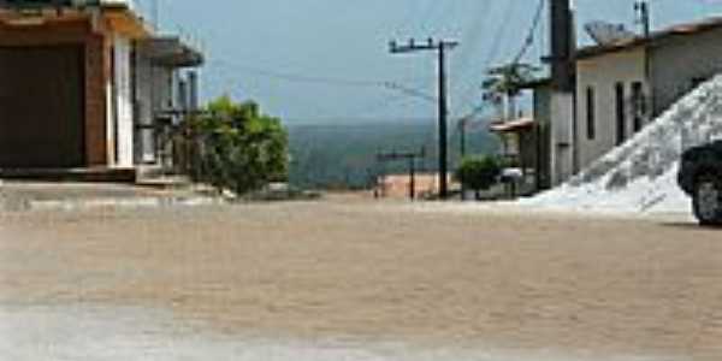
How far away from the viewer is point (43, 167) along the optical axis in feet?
148

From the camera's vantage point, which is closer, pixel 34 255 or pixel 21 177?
pixel 34 255

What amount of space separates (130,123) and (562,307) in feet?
120

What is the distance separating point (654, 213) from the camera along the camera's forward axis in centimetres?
3188

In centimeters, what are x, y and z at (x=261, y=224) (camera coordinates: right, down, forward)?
(-149, 66, 2739)

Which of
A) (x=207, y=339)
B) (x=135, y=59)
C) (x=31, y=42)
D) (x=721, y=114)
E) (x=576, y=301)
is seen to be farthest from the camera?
(x=135, y=59)

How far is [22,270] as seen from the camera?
17.5 meters

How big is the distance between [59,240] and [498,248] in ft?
18.3

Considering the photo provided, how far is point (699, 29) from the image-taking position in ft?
149

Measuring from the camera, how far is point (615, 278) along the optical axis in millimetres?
16750

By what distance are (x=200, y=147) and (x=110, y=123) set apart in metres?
14.8

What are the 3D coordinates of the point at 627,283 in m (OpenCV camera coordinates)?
(2.37, 0.91, 16.22)

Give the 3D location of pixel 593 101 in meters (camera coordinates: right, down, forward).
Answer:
(6.53, -2.21, 51.22)

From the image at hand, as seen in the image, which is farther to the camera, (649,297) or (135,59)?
(135,59)

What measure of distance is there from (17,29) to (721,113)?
57.1 feet

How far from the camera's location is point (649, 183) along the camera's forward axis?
36.1 metres

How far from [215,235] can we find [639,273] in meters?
8.23

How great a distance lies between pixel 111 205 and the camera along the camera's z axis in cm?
3569

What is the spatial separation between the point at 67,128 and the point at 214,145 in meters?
20.8

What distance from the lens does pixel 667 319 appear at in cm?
1342

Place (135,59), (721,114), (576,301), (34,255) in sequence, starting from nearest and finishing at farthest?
1. (576,301)
2. (34,255)
3. (721,114)
4. (135,59)

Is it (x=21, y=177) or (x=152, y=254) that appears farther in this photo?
(x=21, y=177)

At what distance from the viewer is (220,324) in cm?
1309
